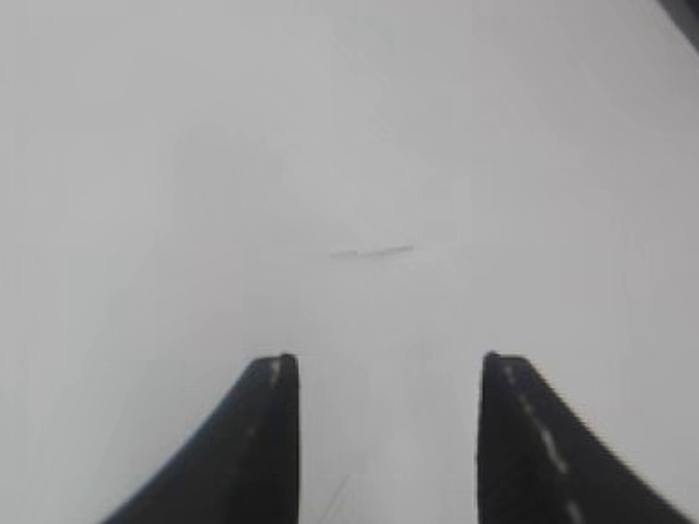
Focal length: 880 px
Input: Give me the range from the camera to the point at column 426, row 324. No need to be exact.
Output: 37 centimetres
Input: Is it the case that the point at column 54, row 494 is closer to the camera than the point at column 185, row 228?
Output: yes
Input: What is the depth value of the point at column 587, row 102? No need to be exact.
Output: 41 centimetres
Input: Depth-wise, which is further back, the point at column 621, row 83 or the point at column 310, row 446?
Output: the point at column 621, row 83
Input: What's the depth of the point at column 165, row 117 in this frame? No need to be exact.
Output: 44 centimetres
